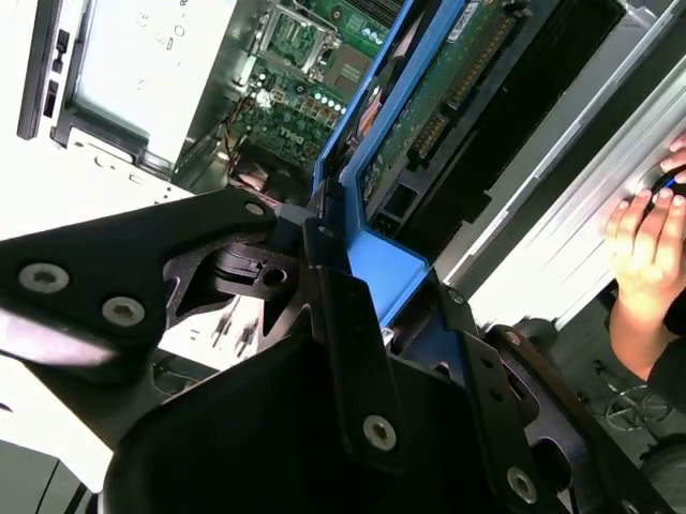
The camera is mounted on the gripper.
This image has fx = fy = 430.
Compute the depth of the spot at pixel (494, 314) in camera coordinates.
58.7 cm.
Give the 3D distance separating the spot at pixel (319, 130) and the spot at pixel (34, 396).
40.5 cm.
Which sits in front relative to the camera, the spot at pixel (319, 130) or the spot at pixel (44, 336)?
The spot at pixel (44, 336).
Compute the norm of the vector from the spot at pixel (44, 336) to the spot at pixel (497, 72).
11.3 cm.
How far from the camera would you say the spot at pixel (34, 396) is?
6.5 cm.
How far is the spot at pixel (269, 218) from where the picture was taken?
11.1 cm.
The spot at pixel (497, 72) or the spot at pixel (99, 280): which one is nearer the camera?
The spot at pixel (99, 280).
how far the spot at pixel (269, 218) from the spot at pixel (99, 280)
4.9 cm.
